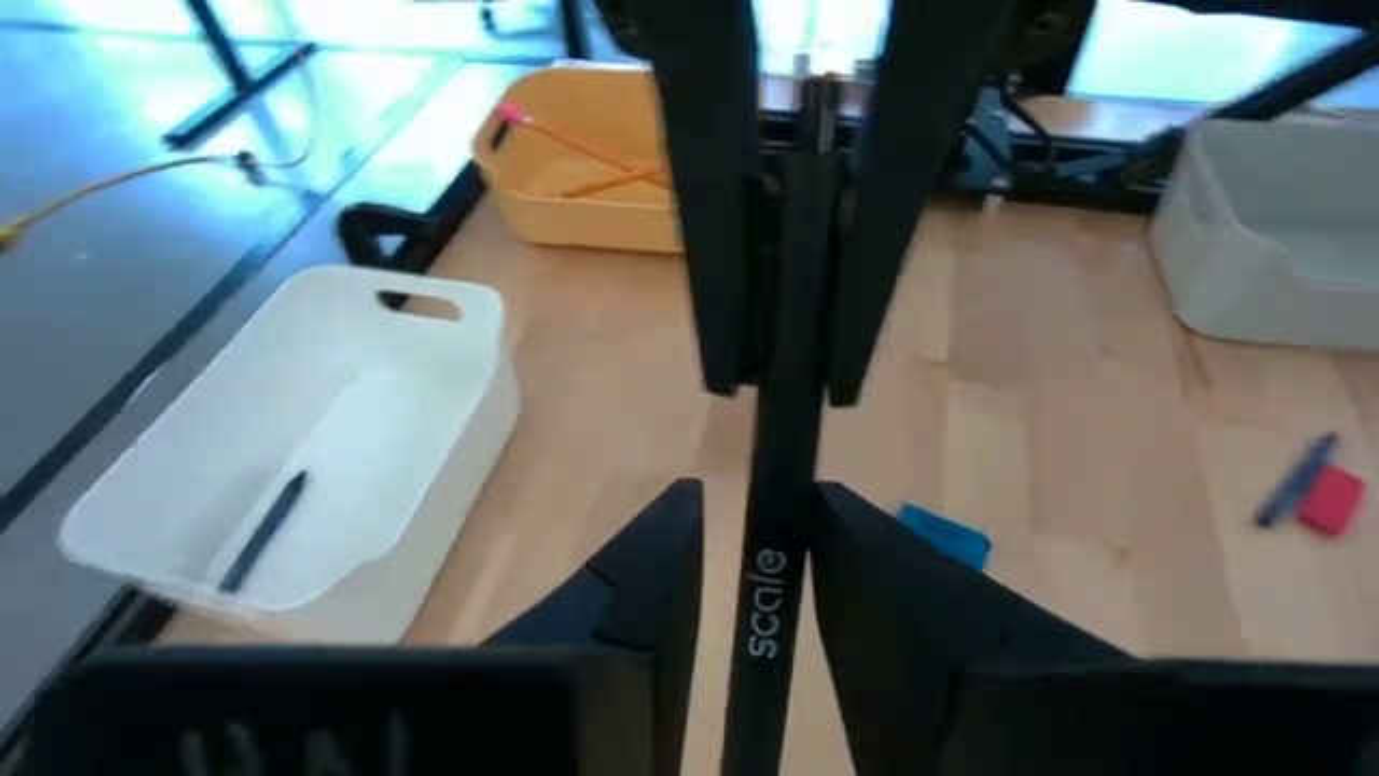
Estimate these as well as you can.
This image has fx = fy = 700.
Is the width of the wider white bin near (x=356, y=391) above 7 centimetres? -> yes
how far is the yellow bin near (x=591, y=104) from the black pen near (x=285, y=503) in real life
Answer in centimetres. -> 38.3 centimetres
